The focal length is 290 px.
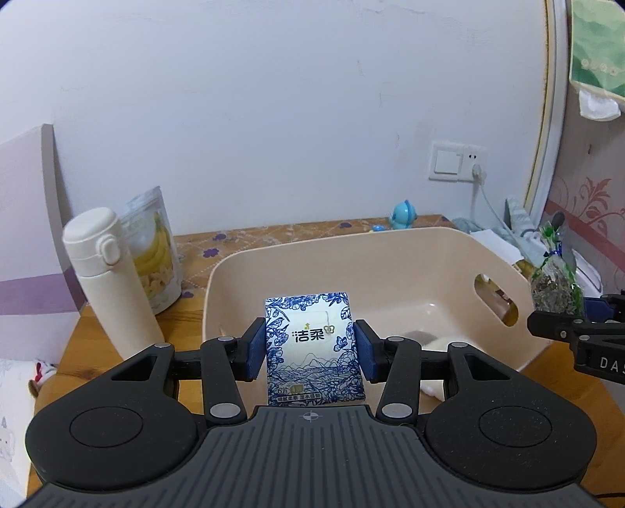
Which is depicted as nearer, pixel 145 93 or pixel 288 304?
pixel 288 304

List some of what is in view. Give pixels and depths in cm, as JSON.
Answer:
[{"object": "blue-and-white tissue pack", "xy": [315, 348], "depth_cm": 13.1}]

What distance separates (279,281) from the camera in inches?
12.19

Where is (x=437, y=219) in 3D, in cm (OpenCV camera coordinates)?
(29.4, -8.4, 62.8)

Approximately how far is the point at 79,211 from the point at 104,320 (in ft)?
1.27

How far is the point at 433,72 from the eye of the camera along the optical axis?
0.47 m

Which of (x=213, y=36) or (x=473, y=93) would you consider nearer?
(x=213, y=36)

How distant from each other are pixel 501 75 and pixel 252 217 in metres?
0.68

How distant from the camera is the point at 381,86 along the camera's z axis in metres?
0.47

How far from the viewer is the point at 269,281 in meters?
0.30

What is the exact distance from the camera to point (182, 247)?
0.51 meters

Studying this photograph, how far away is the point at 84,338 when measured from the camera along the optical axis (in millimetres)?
307

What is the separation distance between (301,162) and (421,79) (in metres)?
0.30

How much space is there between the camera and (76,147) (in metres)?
0.40

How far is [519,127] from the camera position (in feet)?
1.86

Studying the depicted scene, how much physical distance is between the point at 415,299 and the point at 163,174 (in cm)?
48.0

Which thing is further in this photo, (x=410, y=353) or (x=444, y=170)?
(x=444, y=170)

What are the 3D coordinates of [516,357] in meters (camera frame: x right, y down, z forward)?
(0.216, 0.107, 0.236)
